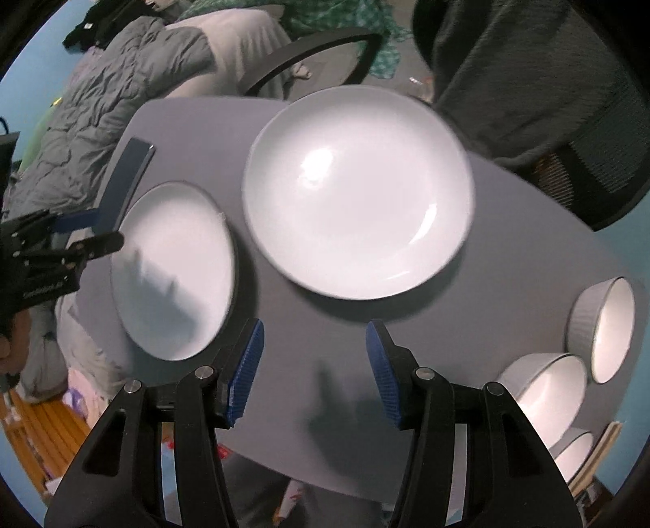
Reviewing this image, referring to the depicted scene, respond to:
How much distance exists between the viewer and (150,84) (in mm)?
463

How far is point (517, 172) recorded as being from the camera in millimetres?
293

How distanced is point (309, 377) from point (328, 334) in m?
0.041

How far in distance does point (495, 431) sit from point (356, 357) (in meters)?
0.146

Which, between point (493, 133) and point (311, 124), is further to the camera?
point (493, 133)

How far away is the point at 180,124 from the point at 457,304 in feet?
1.141

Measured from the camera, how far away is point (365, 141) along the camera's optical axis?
0.584 feet

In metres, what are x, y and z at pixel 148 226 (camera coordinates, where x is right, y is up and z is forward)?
(-0.168, 0.039, 0.212)

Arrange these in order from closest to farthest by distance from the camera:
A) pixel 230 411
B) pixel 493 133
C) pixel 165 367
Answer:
pixel 230 411
pixel 165 367
pixel 493 133

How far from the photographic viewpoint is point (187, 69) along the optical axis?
49.3 centimetres

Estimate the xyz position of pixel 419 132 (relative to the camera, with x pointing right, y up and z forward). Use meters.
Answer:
(0.078, 0.100, 0.160)

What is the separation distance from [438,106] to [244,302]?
44.6 centimetres

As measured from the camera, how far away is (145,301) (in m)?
0.209

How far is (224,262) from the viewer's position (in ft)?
0.626

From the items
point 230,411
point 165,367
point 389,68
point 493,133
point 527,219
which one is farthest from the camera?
point 389,68

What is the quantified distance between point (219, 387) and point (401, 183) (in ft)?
0.577

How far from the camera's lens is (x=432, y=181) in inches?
6.51

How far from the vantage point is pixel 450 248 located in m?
0.146

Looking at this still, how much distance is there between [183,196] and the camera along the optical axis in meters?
0.196

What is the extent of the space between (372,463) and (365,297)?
0.551 feet

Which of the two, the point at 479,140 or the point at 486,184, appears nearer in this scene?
the point at 486,184

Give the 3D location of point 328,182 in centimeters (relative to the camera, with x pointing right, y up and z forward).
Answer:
(1.0, 6.4, 18.8)

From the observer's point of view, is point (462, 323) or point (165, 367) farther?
point (165, 367)
